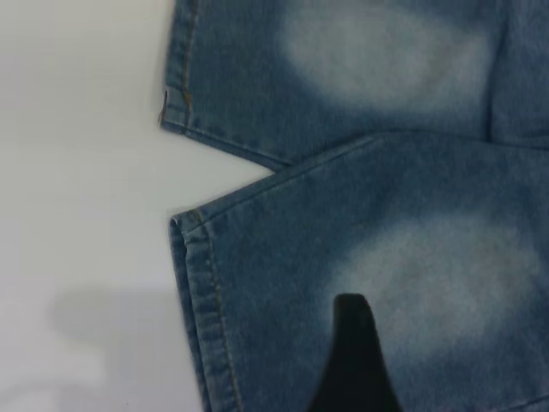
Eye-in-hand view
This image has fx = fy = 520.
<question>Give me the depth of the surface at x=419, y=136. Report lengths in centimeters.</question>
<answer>31.9 cm</answer>
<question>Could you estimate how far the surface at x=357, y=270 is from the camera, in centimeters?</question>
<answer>30.9 cm</answer>
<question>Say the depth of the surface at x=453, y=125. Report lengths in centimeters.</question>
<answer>32.4 cm</answer>
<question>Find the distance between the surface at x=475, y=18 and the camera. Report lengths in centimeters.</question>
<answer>32.6 cm</answer>
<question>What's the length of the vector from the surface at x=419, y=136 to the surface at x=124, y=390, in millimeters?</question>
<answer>222 mm</answer>
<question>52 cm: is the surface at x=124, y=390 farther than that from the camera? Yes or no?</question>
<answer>no</answer>
